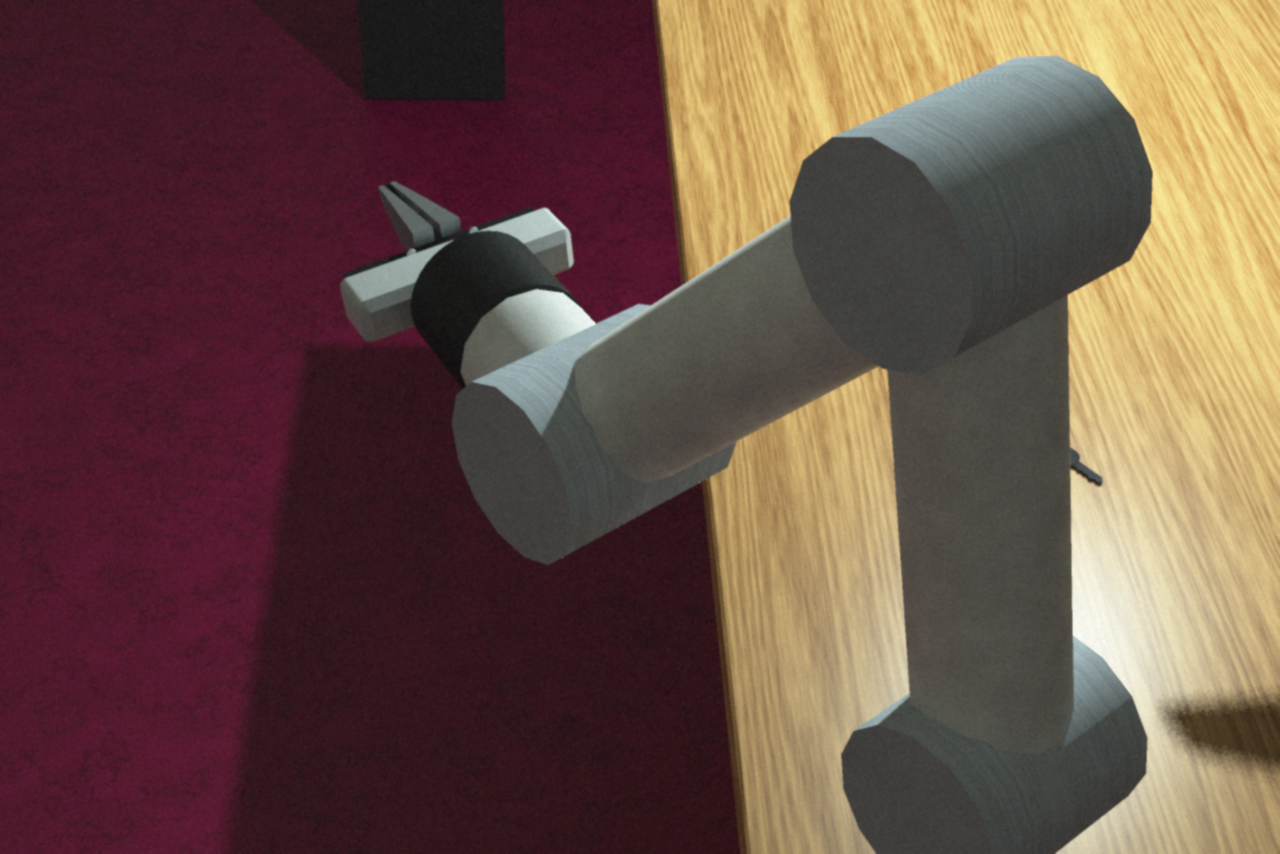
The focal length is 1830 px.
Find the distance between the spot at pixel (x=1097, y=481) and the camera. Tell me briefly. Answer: Around 118.1 centimetres.
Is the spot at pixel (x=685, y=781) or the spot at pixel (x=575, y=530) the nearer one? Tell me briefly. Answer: The spot at pixel (x=575, y=530), it seems.
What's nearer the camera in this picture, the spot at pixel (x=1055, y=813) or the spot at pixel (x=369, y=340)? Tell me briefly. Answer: Going with the spot at pixel (x=1055, y=813).
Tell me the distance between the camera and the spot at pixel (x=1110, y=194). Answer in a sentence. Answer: I'd estimate 61.3 centimetres.
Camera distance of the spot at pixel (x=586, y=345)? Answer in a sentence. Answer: The camera is 78.1 centimetres from the spot at pixel (x=586, y=345).
